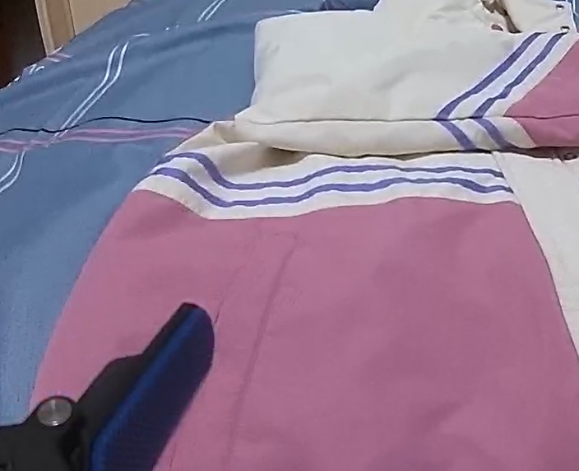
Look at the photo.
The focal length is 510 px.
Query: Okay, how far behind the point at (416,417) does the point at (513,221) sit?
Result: From the viewpoint, the point at (513,221) is farther than the point at (416,417) by approximately 2.8in.
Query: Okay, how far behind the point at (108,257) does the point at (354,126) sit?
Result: From the viewpoint, the point at (354,126) is farther than the point at (108,257) by approximately 3.0in.
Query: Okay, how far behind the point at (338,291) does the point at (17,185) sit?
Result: From the viewpoint, the point at (17,185) is farther than the point at (338,291) by approximately 5.5in.
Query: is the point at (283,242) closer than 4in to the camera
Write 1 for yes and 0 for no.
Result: 0
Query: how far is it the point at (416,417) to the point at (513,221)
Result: Measured in 3D, the distance from the point at (416,417) to the point at (513,221) is 5.1in.
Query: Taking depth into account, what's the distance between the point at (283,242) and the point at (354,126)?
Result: Between the point at (283,242) and the point at (354,126), the distance is 4.5in.
